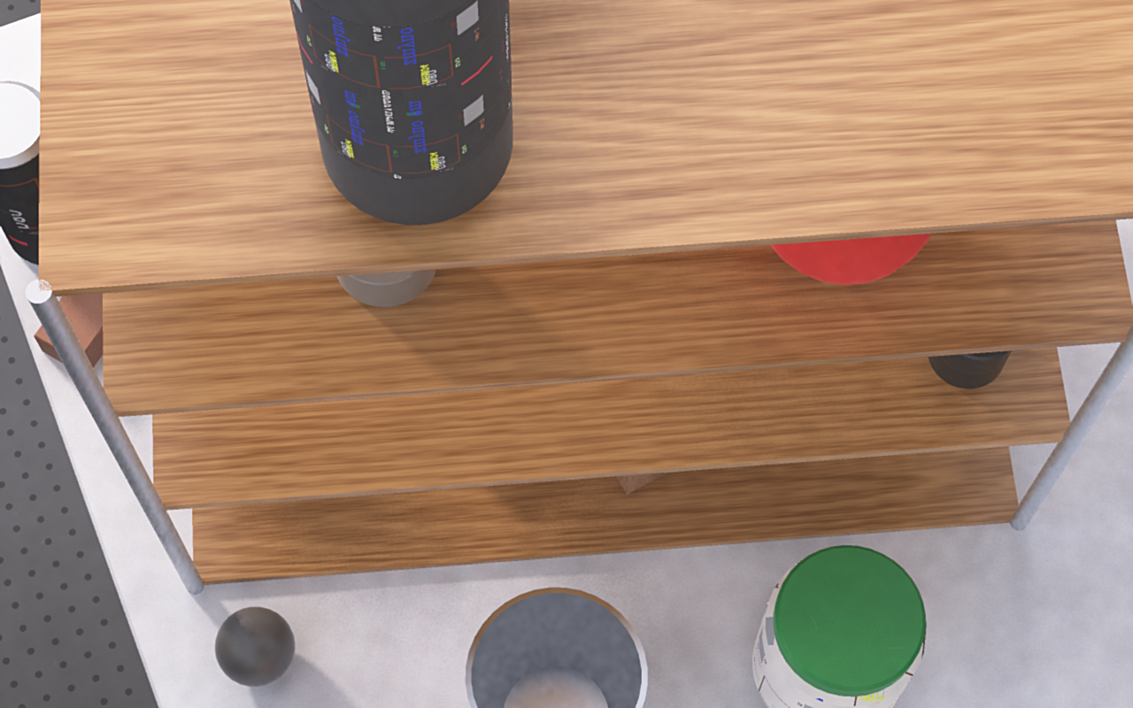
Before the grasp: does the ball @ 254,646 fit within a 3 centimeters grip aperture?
Nope.
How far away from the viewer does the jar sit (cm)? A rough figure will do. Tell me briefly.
The jar appears at a camera distance of 111 centimeters.
